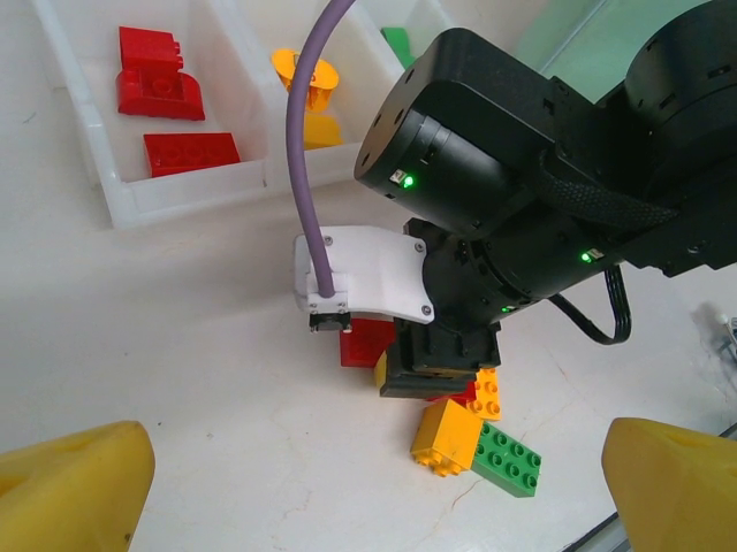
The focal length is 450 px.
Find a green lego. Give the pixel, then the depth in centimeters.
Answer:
[504, 458], 33.0 centimeters

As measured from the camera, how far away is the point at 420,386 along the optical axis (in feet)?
0.909

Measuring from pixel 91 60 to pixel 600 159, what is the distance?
380mm

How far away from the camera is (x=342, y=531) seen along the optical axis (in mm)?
283

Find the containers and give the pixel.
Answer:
(184, 196)

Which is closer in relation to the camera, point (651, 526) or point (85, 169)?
point (651, 526)

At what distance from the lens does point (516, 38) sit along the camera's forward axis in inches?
26.60

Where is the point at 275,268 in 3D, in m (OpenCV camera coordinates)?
(-0.071, -0.005, 0.346)

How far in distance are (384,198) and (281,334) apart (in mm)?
168

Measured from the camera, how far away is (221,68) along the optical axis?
0.347 meters

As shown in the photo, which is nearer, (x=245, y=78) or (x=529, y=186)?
(x=529, y=186)

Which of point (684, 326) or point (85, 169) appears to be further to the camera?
point (684, 326)

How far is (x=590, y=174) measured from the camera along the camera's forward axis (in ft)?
0.526

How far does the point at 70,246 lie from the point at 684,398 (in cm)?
57.4

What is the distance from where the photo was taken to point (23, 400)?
0.813 feet

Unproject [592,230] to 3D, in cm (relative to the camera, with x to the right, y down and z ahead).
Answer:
(8.9, -1.8, 18.0)

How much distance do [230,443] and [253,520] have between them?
47mm

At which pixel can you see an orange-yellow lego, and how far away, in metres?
(451,435), 0.308 metres

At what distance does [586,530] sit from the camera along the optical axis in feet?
1.160

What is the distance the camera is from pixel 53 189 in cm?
30.5
